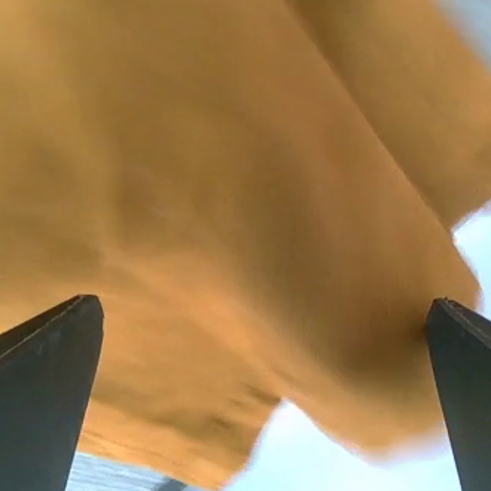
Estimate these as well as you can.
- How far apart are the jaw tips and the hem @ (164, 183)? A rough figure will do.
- 0.04 m.
